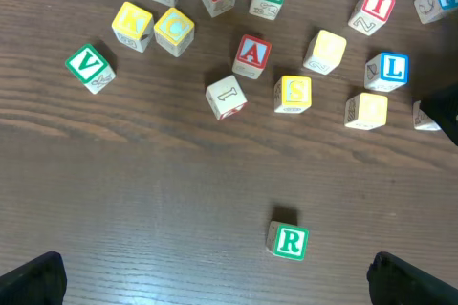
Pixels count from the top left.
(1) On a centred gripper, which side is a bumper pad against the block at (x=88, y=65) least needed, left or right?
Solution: right
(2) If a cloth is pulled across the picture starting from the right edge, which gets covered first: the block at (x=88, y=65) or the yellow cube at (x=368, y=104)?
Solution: the yellow cube
